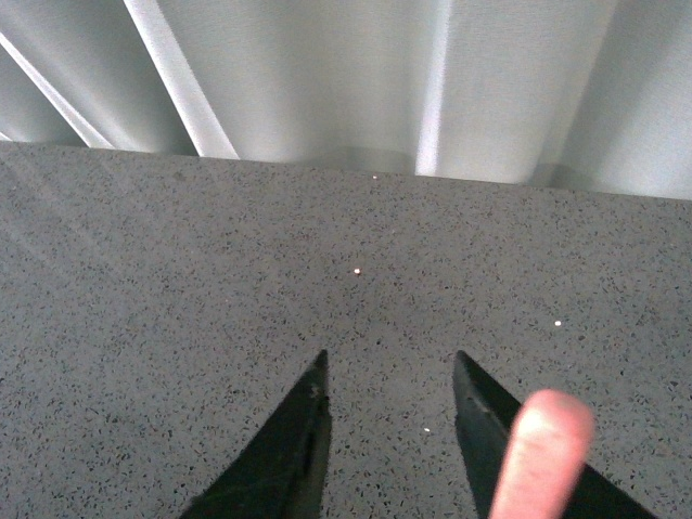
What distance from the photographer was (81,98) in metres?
0.357

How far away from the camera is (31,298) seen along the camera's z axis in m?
0.329

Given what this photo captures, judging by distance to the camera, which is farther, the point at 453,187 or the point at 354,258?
the point at 453,187

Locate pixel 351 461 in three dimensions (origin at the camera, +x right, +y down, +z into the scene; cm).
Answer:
(0.3, 11.3, 23.9)

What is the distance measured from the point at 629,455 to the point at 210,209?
32.6 cm

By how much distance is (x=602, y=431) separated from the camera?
0.764ft

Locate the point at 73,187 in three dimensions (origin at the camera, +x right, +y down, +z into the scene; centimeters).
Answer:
(-24.8, -6.5, 39.1)

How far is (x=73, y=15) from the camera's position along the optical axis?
0.304m

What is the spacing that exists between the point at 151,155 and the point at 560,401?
1.366 ft

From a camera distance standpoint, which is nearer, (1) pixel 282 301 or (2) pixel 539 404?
(2) pixel 539 404

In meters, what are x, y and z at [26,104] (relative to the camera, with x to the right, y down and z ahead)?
(-0.304, -0.148, 0.409)

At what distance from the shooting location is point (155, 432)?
0.854ft

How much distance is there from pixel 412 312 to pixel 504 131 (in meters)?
0.142

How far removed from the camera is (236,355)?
281 mm

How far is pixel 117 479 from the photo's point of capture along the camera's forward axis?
0.248m

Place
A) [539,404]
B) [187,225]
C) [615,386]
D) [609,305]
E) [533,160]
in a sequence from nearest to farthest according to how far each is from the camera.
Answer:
[539,404] → [615,386] → [609,305] → [533,160] → [187,225]

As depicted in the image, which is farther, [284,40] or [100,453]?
[284,40]

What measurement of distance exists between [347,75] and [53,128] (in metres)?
0.308

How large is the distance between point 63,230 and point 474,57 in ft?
1.137

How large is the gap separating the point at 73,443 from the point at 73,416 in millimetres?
17

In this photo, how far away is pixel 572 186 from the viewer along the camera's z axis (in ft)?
1.156

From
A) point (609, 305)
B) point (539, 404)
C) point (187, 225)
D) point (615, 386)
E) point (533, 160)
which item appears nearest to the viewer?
point (539, 404)

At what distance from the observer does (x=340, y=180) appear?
1.172 ft
